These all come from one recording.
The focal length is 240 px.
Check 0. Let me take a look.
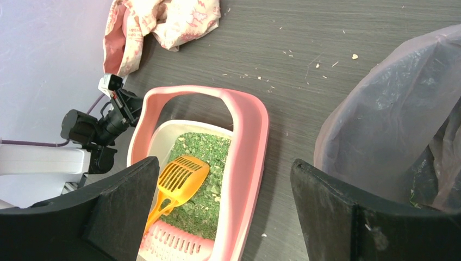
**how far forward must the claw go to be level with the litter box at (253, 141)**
approx. 16.7 cm

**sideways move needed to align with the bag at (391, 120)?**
right: 14.6 cm

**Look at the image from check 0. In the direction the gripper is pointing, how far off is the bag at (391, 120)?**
approx. 5.6 cm

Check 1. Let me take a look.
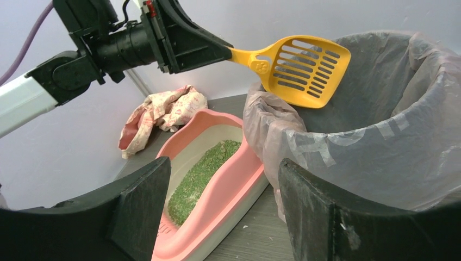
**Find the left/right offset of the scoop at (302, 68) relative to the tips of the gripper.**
right: 11.7 cm

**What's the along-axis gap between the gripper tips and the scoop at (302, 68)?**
approx. 22.3 cm

